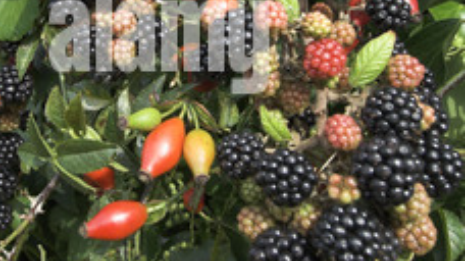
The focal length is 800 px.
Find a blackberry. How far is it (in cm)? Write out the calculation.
Location: (353, 239)
Endpoints: (313, 229), (398, 249)
Size in the image = sqrt((398 - 313)^2 + (249 - 229)^2) = 87 px
Real size: about 1.9 cm
Distance from the camera = focal length * real size / size in the image = 800 * 1.9 / 87 = 17.5 cm
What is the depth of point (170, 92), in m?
0.216
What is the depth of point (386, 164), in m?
0.178
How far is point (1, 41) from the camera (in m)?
0.261
